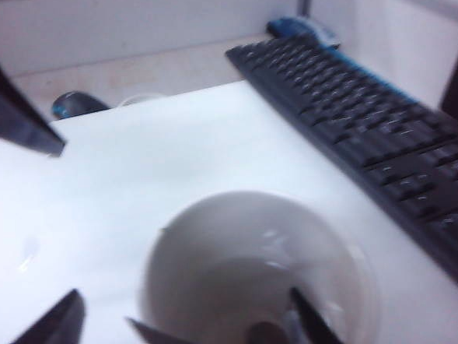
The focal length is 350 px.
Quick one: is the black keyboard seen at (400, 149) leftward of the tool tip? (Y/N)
N
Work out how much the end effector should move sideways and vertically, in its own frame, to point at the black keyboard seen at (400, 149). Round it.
Right by 17 cm, down by 8 cm
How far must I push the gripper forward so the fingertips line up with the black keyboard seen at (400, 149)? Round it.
Approximately 22 cm
